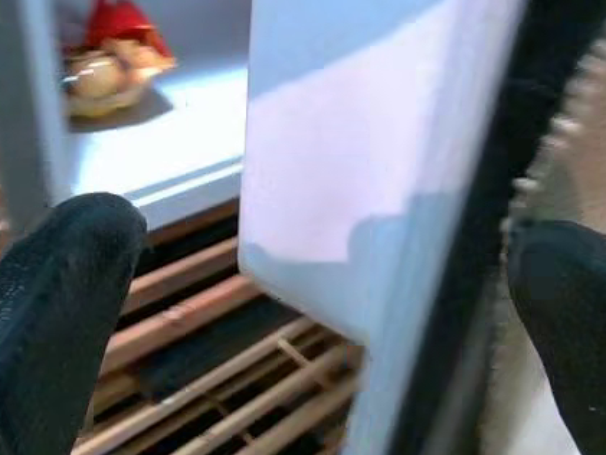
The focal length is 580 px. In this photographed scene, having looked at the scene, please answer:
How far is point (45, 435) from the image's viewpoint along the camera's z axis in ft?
0.227

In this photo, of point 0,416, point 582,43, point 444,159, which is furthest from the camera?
point 444,159

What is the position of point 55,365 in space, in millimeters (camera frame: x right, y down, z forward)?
(-30, 16, 70)

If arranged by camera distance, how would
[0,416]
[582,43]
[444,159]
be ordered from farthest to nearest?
[444,159] > [582,43] > [0,416]

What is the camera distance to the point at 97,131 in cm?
33.9

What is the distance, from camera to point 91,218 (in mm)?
90

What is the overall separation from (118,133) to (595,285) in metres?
0.310

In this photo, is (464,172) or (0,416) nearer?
(0,416)

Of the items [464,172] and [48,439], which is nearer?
[48,439]

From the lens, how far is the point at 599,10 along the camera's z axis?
0.271 feet

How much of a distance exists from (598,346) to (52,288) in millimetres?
70

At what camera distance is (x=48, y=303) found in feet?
0.221

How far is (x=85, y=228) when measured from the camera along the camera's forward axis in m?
0.086

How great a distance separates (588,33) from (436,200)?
3.8cm

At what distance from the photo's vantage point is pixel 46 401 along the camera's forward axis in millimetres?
68

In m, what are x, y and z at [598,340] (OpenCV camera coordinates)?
(0.039, 0.015, 0.079)

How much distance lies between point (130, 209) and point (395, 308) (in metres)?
0.058

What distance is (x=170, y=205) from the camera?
11.29 inches

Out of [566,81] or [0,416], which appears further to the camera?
[566,81]

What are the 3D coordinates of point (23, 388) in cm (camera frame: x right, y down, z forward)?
(-3.0, 1.7, 6.2)

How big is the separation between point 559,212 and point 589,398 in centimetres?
3.9

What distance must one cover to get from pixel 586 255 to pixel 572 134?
0.075 feet

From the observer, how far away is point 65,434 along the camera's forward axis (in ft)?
0.248
